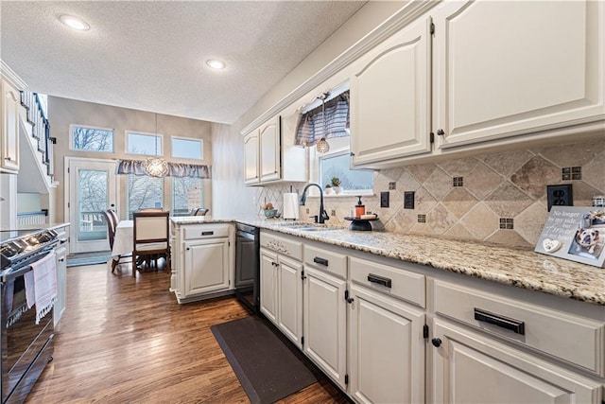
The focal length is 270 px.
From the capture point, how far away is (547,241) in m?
1.06

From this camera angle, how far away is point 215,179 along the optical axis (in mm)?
6957

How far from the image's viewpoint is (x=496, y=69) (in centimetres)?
110

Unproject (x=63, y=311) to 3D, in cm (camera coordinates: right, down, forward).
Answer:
(-232, 107, 259)

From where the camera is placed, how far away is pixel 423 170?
1723mm

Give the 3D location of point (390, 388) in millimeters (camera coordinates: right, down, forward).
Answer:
(393, 829, 1186)

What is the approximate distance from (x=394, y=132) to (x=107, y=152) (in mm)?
6643

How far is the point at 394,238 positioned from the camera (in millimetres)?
1573

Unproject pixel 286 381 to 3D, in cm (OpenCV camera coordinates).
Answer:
(-10, 114, 169)

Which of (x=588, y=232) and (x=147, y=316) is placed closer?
(x=588, y=232)

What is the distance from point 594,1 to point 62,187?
7492 mm

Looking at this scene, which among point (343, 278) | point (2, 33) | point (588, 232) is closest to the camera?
point (588, 232)

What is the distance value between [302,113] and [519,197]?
2.14 m

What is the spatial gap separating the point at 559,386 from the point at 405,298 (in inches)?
19.3

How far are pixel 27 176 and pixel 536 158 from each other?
6101 millimetres

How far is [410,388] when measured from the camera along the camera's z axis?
1.10m

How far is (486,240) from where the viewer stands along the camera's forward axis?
1384 millimetres

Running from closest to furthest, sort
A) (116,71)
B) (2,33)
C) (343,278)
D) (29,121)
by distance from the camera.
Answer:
(343,278) → (2,33) → (116,71) → (29,121)

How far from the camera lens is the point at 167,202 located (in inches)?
261

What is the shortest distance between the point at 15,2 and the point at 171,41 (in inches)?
40.9

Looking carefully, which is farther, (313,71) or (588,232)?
(313,71)

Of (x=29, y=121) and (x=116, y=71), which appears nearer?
(x=116, y=71)

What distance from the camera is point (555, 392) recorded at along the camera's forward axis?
716 millimetres
